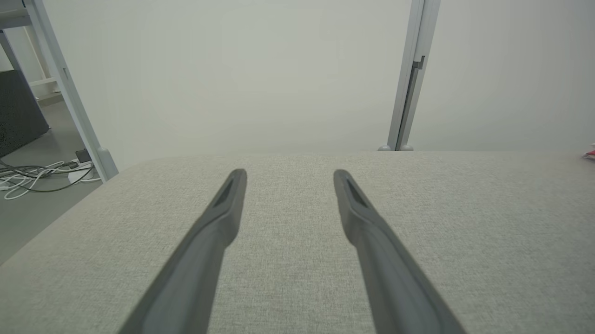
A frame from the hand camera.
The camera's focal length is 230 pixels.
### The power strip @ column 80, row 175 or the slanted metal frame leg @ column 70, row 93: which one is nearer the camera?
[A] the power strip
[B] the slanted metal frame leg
B

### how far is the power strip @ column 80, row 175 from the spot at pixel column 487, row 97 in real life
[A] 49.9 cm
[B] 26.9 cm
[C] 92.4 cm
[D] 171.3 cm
D

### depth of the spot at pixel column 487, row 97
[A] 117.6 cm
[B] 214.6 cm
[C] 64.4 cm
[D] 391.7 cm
C

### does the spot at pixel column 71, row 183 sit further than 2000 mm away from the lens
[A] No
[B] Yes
A

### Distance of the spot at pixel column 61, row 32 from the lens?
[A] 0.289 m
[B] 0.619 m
B

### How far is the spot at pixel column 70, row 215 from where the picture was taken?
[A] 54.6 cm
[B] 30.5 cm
B

